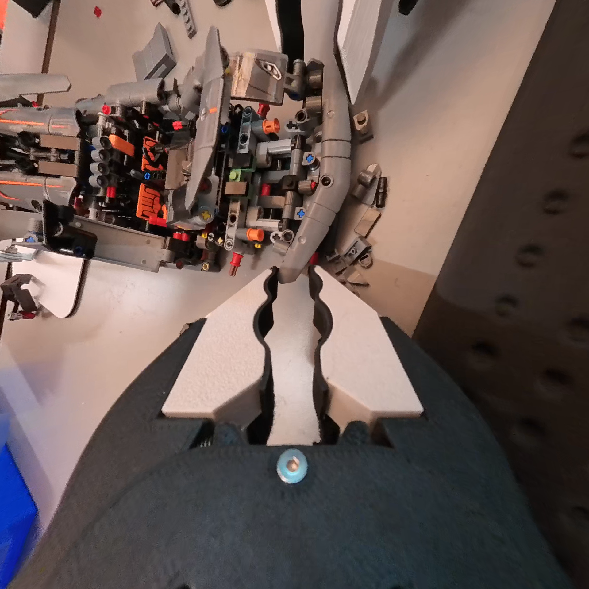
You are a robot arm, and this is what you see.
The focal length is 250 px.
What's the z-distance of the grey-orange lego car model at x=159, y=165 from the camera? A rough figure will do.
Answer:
Maybe 175 millimetres.
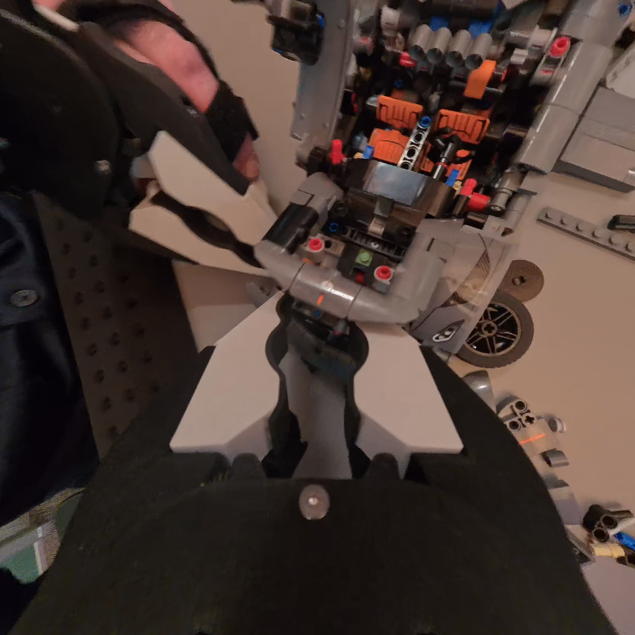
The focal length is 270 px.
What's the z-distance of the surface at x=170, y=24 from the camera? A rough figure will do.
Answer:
Maybe 118 millimetres.
